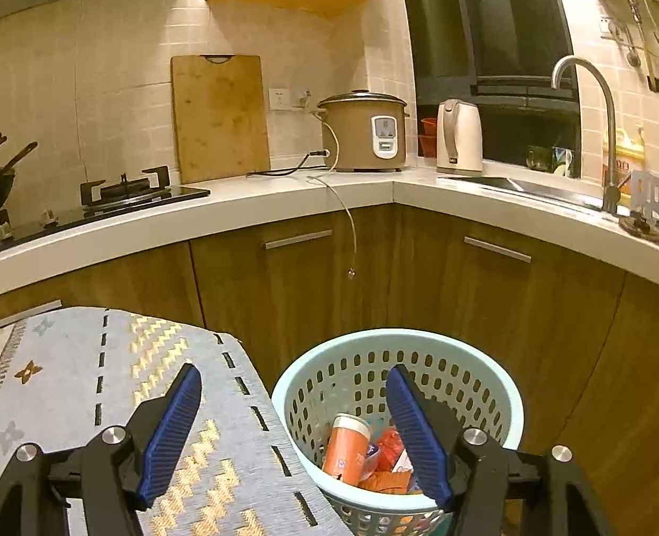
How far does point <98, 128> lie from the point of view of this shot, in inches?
29 inches
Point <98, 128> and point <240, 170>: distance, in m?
0.51 metres
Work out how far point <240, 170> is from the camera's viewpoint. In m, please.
1.04 metres
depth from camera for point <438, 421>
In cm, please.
8 centimetres
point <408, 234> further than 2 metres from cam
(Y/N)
N
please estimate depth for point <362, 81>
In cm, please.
109 centimetres
